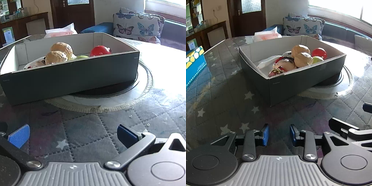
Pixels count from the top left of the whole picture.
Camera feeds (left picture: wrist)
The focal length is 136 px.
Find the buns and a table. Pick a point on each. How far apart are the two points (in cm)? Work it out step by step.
Buns: at (58, 53), depth ≈ 24.0 cm
Table: at (164, 112), depth ≈ 19.7 cm
Offset across the image ≈ 21.5 cm
Depth offset = 24.0 − 19.7 = 4.3 cm
Straight-line distance = √(offset across the image² + depth offset²) = √(21.5² + 4.3²) = 21.9 cm
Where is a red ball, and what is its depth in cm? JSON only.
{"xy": [99, 50], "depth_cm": 28.6}
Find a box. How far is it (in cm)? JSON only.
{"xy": [69, 79], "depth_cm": 24.3}
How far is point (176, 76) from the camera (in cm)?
28.0
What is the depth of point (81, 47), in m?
0.408
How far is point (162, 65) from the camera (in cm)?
33.5
